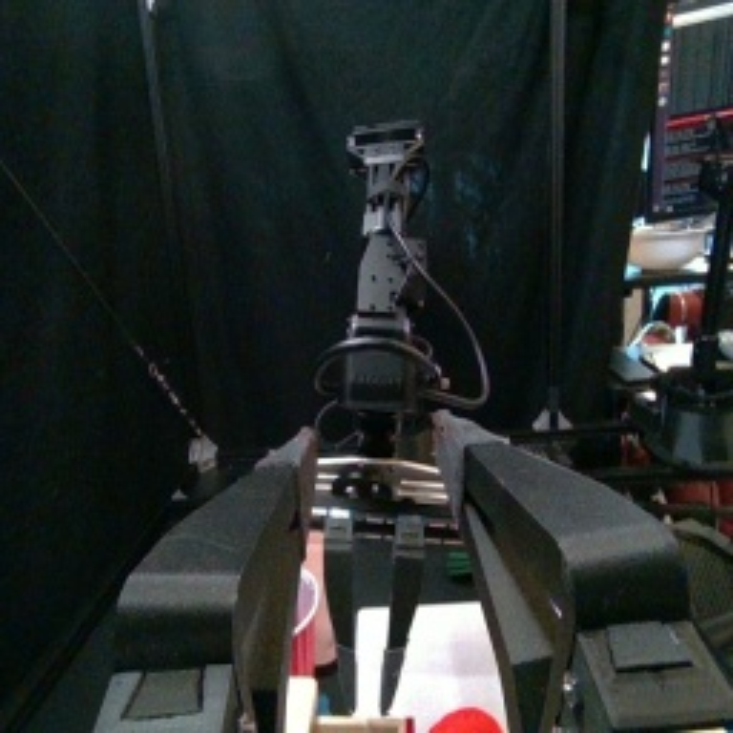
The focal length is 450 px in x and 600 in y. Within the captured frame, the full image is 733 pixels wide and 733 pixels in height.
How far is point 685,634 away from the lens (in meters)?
0.07

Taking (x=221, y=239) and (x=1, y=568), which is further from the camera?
(x=221, y=239)

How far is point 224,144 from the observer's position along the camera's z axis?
34.94 inches

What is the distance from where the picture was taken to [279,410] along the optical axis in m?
0.99

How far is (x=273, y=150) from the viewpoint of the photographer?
0.89m

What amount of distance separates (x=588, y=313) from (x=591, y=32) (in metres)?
0.42

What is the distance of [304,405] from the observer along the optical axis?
993 millimetres

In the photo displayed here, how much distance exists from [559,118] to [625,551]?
0.93m

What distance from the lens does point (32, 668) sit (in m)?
0.55

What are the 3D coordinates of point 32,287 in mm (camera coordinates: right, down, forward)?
(-435, -78, 576)

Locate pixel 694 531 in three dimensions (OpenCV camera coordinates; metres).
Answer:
(0.703, 0.264, 0.947)

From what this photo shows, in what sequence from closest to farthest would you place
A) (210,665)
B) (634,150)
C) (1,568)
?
(210,665) → (1,568) → (634,150)

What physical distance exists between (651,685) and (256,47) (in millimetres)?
967

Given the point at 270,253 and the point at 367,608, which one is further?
the point at 270,253

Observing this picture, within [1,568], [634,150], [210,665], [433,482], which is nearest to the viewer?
[210,665]

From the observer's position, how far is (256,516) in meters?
0.09

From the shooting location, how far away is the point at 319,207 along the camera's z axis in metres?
0.91

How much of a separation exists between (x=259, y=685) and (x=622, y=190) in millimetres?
1016

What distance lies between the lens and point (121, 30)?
0.77 m

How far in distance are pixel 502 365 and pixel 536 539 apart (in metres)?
0.94

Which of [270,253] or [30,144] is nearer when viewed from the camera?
[30,144]

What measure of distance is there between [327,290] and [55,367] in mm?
498

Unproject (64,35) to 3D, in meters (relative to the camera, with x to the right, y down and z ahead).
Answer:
(-0.438, -0.360, 0.640)
